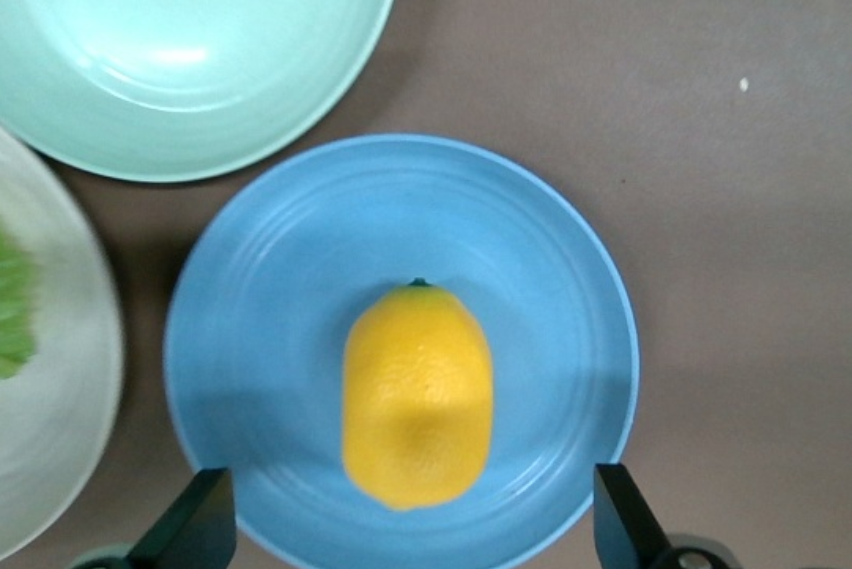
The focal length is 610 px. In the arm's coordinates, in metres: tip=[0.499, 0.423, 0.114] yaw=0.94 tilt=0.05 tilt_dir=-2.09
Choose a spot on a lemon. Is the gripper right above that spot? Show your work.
Lemon: pixel (416, 377)
Going straight down, the gripper lands at: (430, 401)
Gap right in the image: about -0.004 m
Gap up in the image: about 0.009 m
Image right, in the arm's axes = (cos(yaw), sin(yaw)) = (cos(0.94), sin(0.94)) = (0.590, 0.808)
Image up, in the arm's axes = (-sin(yaw), cos(yaw)) = (-0.808, 0.590)
Move = gap right * image right + gap up * image up = -0.004 * (0.590, 0.808) + 0.009 * (-0.808, 0.590) = (-0.010, 0.002) m
Target = tip + move = (0.499, 0.423) + (-0.010, 0.002) = (0.489, 0.425) m
Distance to move = sqrt((-0.010)^2 + 0.002^2) = 0.010 m
Lined up (within 0.02 m)? 0.010 < 0.02, so yes
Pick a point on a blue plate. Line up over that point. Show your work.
Blue plate: pixel (358, 216)
Going straight down, the gripper lands at: (430, 401)
Gap right in the image: about -0.032 m
Gap up in the image: about 0.064 m
Image right, in the arm's axes = (cos(yaw), sin(yaw)) = (cos(0.94), sin(0.94)) = (0.590, 0.808)
Image up, in the arm's axes = (-sin(yaw), cos(yaw)) = (-0.808, 0.590)
Move = gap right * image right + gap up * image up = -0.032 * (0.590, 0.808) + 0.064 * (-0.808, 0.590) = (-0.071, 0.012) m
Target = tip + move = (0.499, 0.423) + (-0.071, 0.012) = (0.428, 0.435) m
Distance to move = sqrt((-0.071)^2 + 0.012^2) = 0.072 m
Lined up before moving (within 0.02 m)? 0.072 >= 0.02, so no
